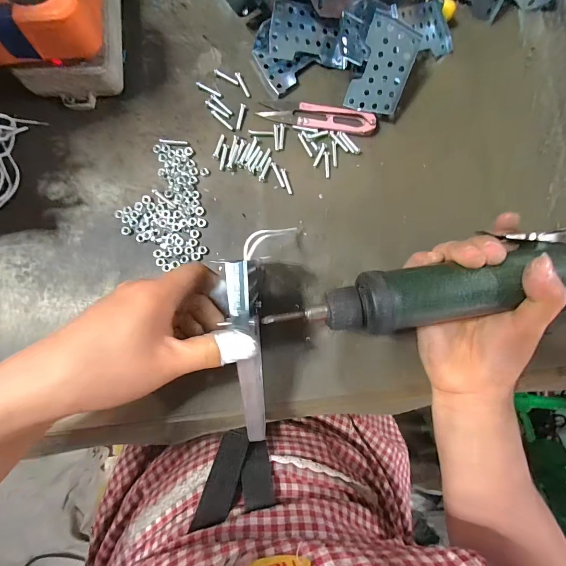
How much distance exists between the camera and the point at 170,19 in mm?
289

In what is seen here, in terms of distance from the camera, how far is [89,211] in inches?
10.48

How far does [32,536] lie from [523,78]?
1.44 metres

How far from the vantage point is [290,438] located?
0.31 metres

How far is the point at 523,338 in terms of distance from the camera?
19.5 centimetres

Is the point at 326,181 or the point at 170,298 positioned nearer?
the point at 170,298

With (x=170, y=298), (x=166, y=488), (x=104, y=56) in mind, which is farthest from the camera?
(x=166, y=488)

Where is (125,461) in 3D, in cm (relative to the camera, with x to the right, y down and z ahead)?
(-17.1, 19.5, 34.2)

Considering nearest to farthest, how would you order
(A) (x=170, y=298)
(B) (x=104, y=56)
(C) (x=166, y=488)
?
1. (A) (x=170, y=298)
2. (B) (x=104, y=56)
3. (C) (x=166, y=488)

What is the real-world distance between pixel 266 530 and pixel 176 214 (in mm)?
251

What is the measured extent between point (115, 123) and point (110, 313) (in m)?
0.20

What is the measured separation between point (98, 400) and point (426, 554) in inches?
8.39

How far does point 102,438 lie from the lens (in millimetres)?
253

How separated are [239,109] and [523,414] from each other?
0.97 m

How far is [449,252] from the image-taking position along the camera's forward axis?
0.685ft

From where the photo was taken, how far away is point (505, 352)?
201 mm

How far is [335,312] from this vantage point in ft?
0.65

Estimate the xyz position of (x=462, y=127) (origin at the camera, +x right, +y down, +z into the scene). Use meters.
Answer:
(0.172, -0.148, 0.298)

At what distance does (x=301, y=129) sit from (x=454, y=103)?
0.15 metres

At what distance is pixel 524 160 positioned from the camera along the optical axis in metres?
0.29

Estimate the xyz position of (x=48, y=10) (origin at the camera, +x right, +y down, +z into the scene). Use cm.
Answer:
(-15.0, -17.4, 21.2)

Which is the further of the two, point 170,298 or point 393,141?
point 393,141

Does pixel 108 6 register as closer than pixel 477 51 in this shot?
Yes
